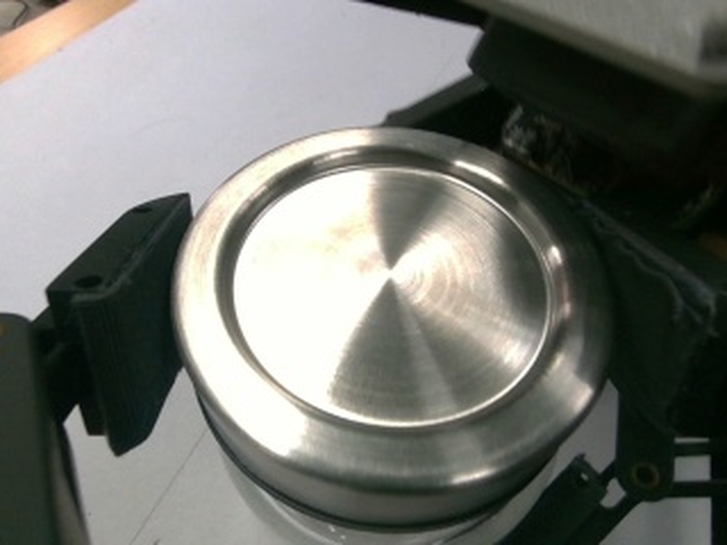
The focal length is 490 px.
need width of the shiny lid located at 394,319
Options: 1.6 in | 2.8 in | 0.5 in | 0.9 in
2.8 in
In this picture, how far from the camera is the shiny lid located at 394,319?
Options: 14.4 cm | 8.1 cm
8.1 cm
